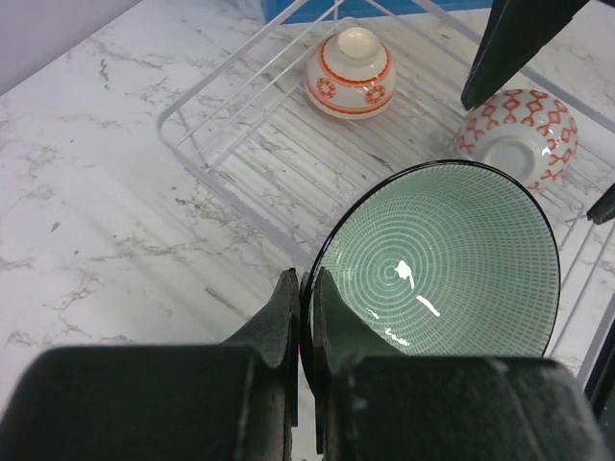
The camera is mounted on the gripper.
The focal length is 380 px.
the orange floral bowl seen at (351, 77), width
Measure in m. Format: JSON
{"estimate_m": 0.104}

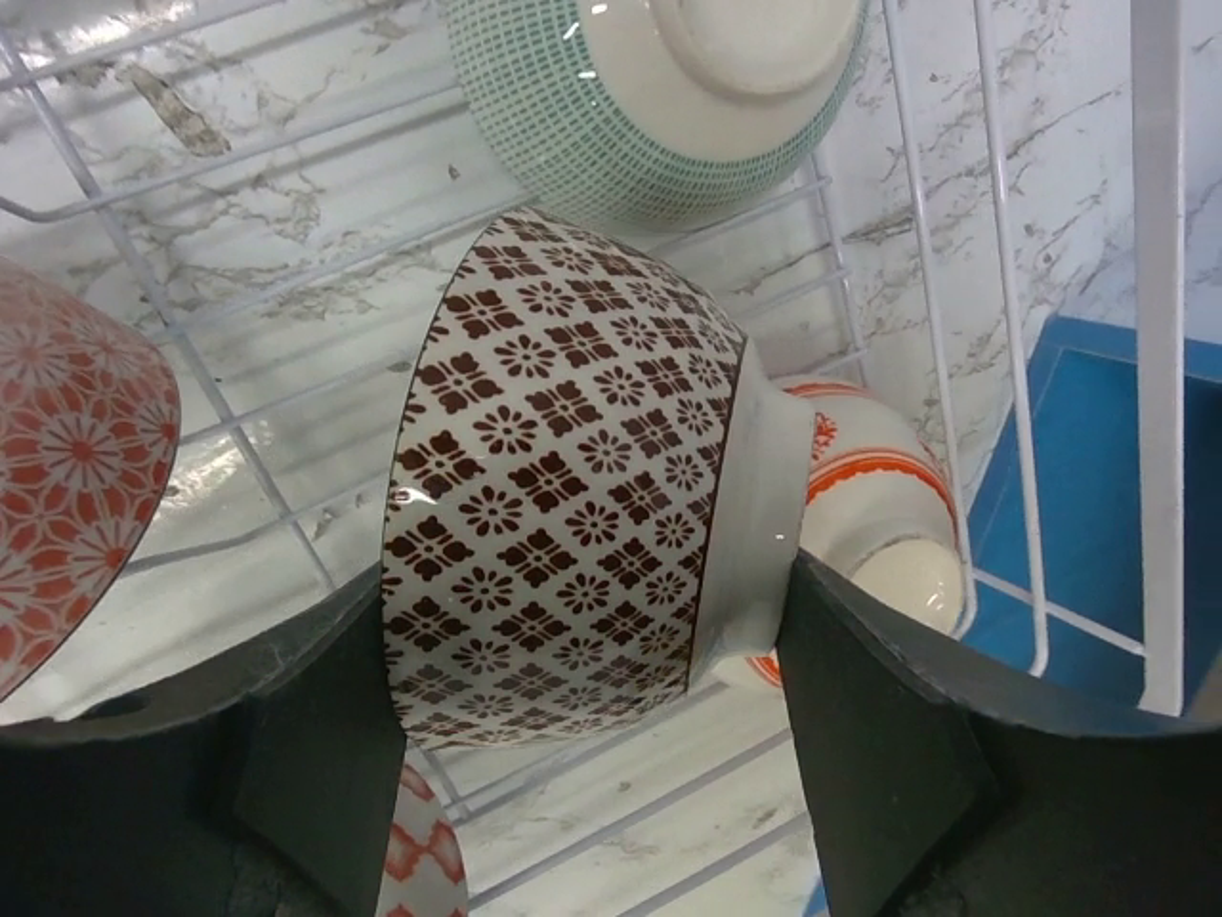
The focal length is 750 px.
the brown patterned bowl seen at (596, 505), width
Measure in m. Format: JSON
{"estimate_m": 0.069}

